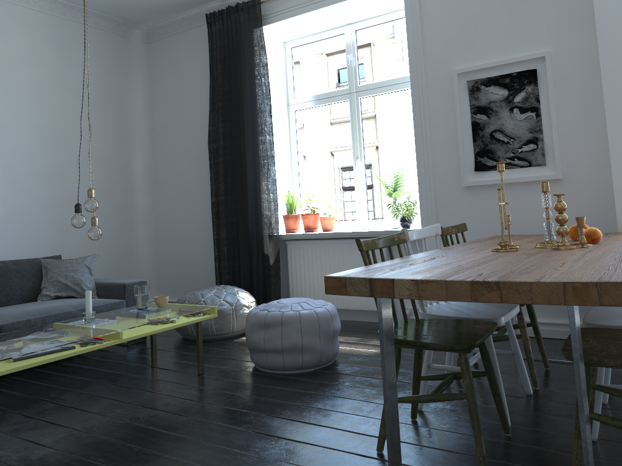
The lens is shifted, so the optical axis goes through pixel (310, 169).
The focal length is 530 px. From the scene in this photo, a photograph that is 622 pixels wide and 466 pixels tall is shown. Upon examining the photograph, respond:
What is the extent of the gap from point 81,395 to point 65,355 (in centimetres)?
67

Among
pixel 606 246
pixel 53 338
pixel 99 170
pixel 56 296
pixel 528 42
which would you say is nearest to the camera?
pixel 606 246

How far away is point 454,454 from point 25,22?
4911mm

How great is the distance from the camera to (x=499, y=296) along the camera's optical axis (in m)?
1.51

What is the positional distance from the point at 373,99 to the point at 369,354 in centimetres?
240

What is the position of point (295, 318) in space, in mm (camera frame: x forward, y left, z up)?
(3188, 92, -889)

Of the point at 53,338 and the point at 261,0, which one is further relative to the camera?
the point at 53,338

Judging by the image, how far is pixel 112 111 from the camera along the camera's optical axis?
558 cm

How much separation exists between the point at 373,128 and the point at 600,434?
10.7ft

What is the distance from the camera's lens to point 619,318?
7.07 ft

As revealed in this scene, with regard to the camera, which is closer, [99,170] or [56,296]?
[56,296]

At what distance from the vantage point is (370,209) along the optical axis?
16.3 ft

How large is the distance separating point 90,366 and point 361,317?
215 cm

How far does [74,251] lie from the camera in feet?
16.7

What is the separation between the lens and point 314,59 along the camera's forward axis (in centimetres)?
540

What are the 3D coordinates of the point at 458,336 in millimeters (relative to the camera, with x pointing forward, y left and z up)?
(2004, -554, -627)

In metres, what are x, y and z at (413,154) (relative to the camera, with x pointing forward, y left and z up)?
(4.77, -0.92, 0.13)

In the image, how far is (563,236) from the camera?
2.36 m

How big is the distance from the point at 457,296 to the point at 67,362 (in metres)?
3.20

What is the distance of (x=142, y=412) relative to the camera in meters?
2.66

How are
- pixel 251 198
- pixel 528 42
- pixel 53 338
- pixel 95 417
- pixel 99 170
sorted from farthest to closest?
pixel 53 338 → pixel 99 170 → pixel 251 198 → pixel 528 42 → pixel 95 417

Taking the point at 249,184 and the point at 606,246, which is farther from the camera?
the point at 249,184

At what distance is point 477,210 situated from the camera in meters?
3.95
